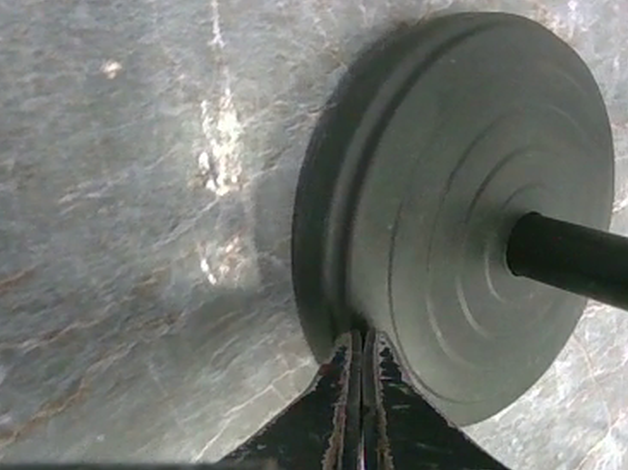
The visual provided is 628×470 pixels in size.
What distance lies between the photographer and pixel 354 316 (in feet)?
0.494

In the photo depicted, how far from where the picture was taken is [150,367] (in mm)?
134

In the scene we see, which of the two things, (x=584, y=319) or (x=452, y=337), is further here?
(x=584, y=319)

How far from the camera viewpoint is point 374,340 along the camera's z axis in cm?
13.4

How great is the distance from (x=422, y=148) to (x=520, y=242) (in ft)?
0.140

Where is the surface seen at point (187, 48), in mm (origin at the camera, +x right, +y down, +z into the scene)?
(-24, -35, 131)

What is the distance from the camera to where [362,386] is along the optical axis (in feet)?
0.358

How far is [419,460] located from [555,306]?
0.140 m

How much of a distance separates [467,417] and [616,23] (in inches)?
6.15

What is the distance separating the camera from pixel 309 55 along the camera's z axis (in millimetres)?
150

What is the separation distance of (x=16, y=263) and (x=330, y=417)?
60 mm

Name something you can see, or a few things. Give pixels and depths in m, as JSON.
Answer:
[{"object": "phone stand", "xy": [472, 213], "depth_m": 0.171}]

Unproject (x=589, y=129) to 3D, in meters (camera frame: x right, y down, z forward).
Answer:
(0.085, -0.032, 0.202)

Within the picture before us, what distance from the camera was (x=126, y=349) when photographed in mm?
130

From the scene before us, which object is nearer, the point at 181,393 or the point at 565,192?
the point at 181,393

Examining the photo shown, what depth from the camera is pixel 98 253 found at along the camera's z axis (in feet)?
0.409

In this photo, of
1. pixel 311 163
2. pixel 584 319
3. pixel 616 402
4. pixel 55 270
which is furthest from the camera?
pixel 616 402

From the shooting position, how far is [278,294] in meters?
0.153
